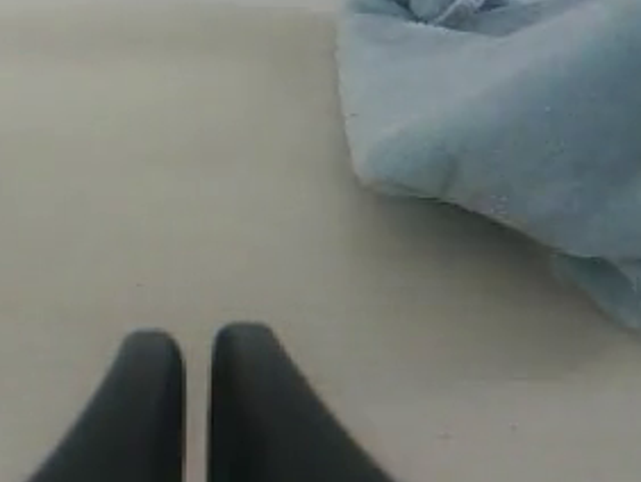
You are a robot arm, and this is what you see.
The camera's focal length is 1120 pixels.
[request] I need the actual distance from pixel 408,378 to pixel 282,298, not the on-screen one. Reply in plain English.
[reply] It's about 2.3 inches.
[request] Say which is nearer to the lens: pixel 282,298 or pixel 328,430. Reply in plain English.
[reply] That's pixel 328,430.
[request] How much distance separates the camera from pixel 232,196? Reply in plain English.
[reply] The camera is 19.2 inches from pixel 232,196.
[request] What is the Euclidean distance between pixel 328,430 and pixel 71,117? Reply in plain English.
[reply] My estimate is 18.0 inches.
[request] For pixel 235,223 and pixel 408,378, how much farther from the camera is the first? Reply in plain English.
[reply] I'd say 2.6 inches.
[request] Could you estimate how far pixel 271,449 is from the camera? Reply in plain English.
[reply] I'd say 3.5 inches.
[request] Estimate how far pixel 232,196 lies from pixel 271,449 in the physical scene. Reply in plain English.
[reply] Around 15.8 inches, point to point.
